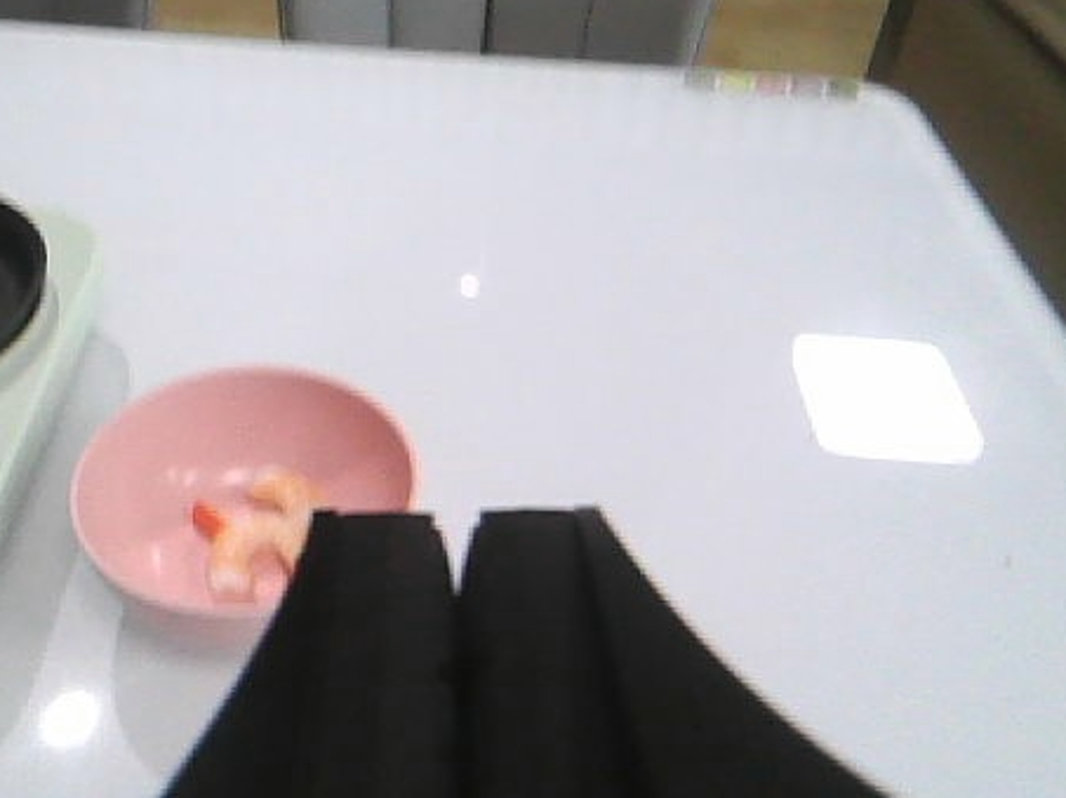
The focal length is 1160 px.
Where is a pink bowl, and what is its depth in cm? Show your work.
Location: (194, 441)
Endpoints: (107, 576), (356, 391)
Size in the image = sqrt((356 - 107)^2 + (576 - 391)^2) = 310 px
True size ≈ 12.5 cm
Depth = focal length * true size / size in the image = 1160 * 12.5 / 310 = 46.8 cm
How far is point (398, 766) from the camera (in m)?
0.079
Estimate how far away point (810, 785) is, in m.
0.072
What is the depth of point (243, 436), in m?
0.512
